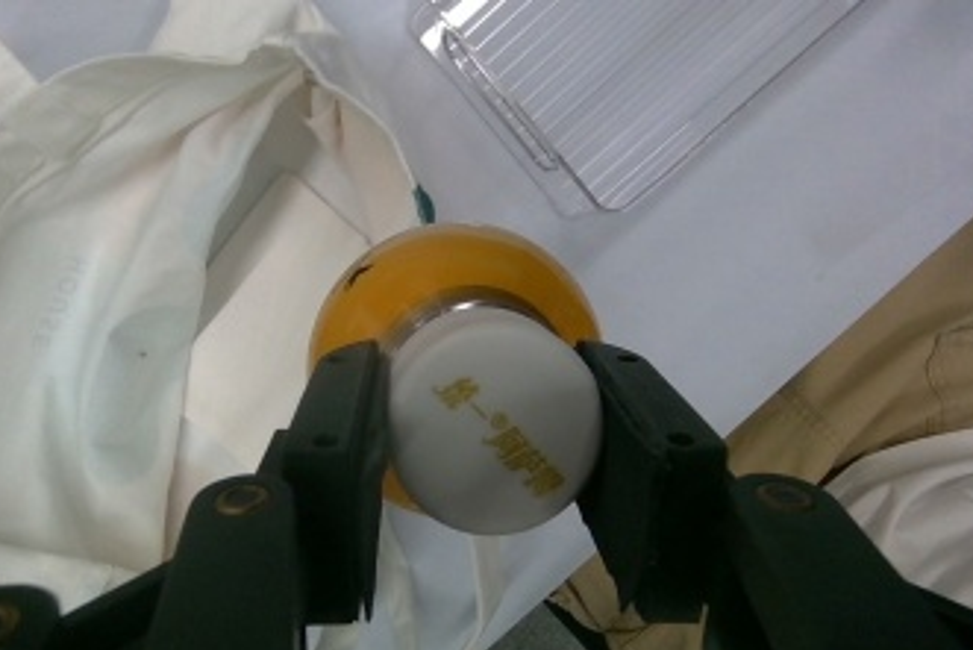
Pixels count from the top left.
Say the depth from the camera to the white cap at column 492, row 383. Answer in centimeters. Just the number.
8.9
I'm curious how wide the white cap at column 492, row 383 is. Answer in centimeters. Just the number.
2.9
